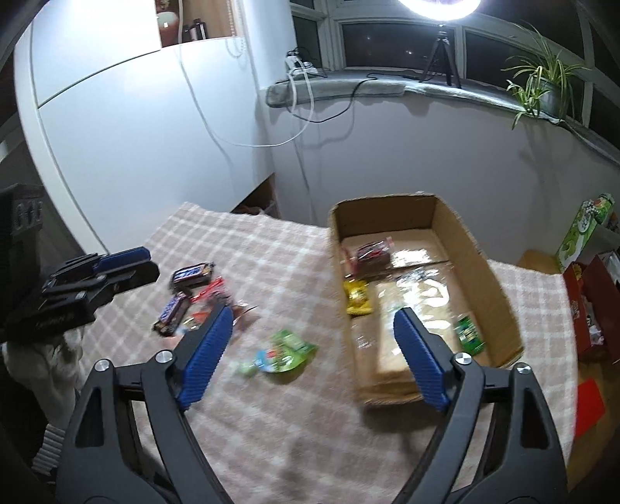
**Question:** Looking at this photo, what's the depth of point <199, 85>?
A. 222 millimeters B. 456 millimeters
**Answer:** B

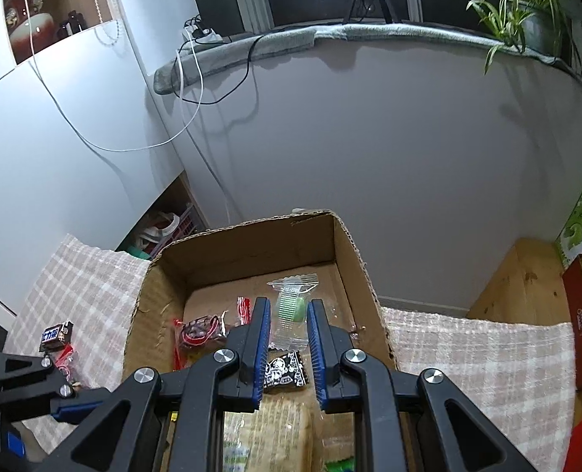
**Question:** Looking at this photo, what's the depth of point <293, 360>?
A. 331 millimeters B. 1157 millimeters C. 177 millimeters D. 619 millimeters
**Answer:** C

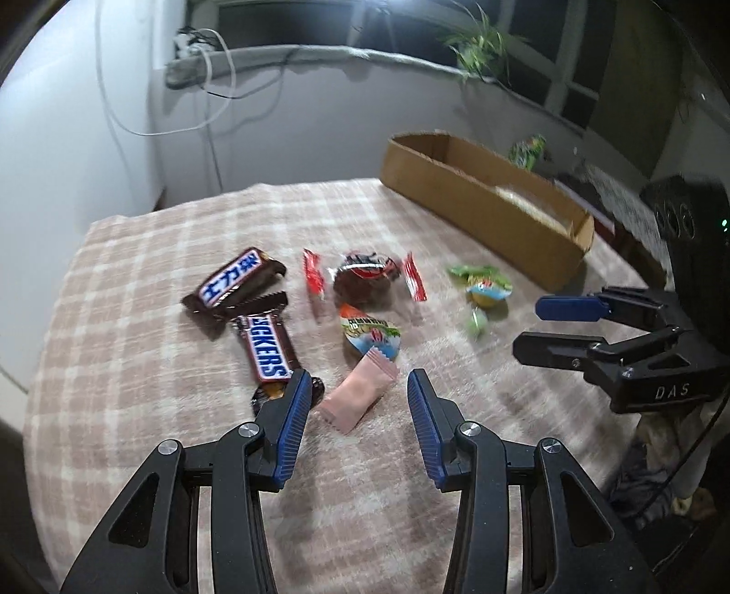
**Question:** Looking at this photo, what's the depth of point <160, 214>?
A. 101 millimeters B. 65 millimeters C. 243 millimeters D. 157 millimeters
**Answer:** C

